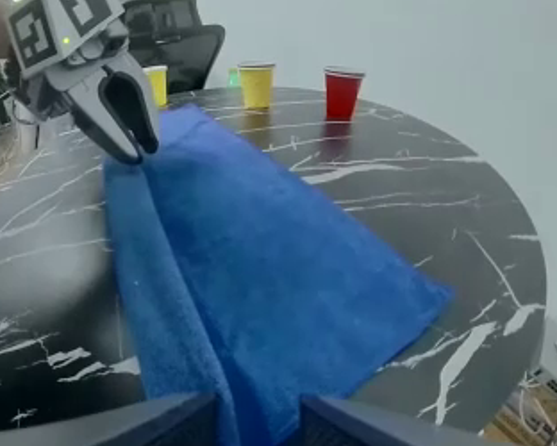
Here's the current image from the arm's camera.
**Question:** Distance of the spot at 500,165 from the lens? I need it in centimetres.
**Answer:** 64.4 cm

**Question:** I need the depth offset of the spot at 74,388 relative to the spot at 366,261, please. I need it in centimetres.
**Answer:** -8.5 cm

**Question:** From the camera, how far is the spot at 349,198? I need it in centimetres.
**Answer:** 26.5 cm

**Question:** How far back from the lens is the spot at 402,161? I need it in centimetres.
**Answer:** 34.6 cm

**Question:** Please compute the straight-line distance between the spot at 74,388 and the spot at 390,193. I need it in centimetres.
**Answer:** 31.3 cm

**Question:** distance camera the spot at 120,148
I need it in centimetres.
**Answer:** 25.1 cm

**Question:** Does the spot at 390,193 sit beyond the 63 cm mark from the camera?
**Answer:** No

